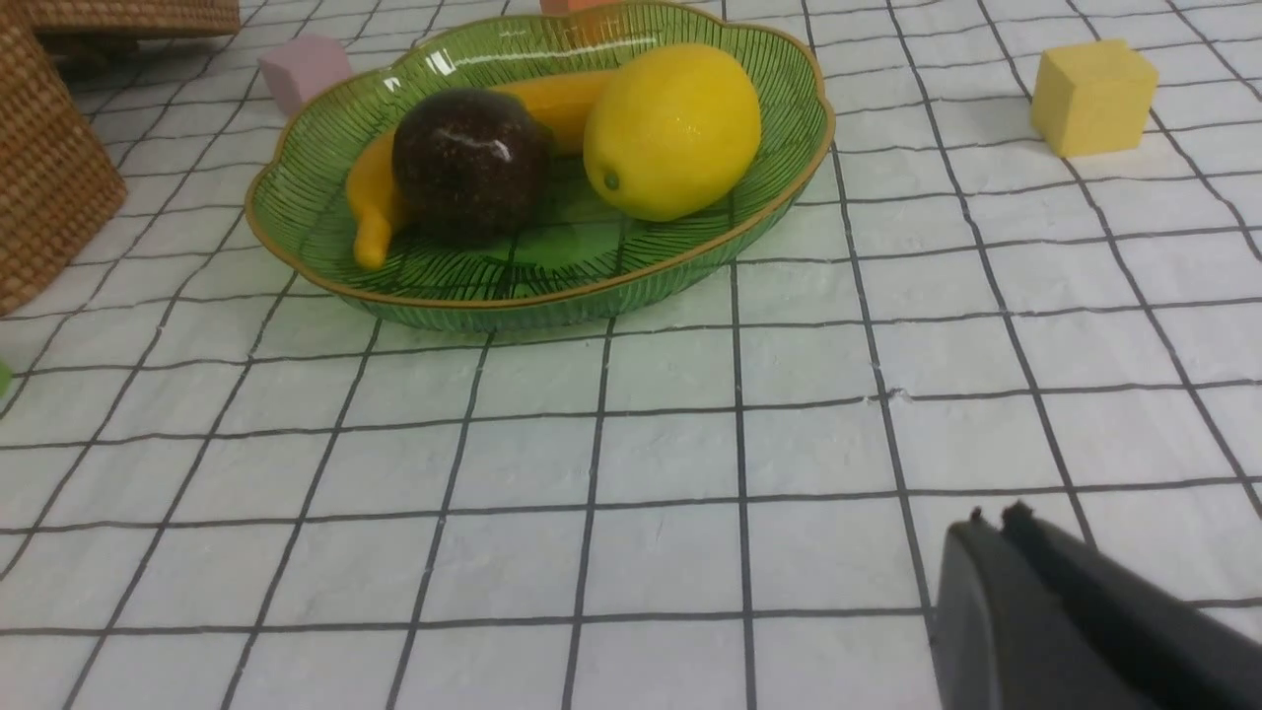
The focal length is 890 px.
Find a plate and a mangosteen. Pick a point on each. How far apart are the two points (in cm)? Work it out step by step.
Plate: at (594, 264), depth ~ 36.7 cm
Mangosteen: at (470, 161), depth ~ 35.2 cm
Difference in the image plane ~ 6.1 cm
Depth difference = 36.7 - 35.2 = 1.5 cm
Distance = sqrt(difference in the image plane**2 + depth difference**2) = sqrt(6.1**2 + 1.5**2) = 6.3 cm
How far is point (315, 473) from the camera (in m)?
0.304
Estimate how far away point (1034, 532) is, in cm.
10.3
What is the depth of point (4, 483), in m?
0.323
